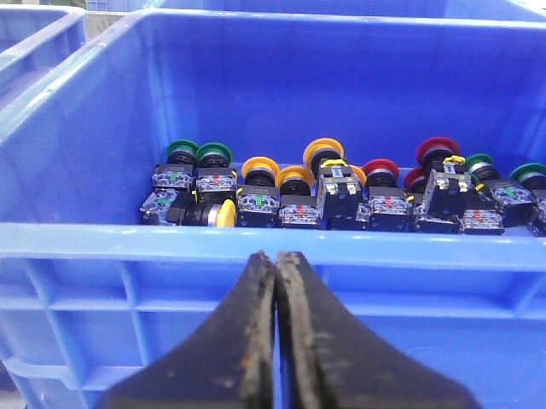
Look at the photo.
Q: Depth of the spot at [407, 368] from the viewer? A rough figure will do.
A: Maybe 61 mm.
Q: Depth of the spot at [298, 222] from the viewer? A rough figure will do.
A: Maybe 345 mm.
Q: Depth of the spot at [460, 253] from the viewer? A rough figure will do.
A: Maybe 139 mm.
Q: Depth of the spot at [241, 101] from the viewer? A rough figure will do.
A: Maybe 420 mm.
